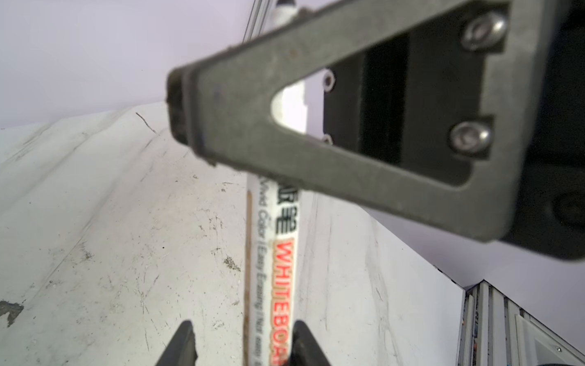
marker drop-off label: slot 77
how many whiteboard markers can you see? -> just one
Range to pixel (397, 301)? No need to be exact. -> 50 centimetres
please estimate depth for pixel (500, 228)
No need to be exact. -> 8 centimetres
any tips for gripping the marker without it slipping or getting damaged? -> grip mid-barrel, gently, keep it upright
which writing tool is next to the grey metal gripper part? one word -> marker
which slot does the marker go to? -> slot 77
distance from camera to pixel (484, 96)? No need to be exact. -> 7 centimetres
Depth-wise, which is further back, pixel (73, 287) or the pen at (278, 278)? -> Pixel (73, 287)
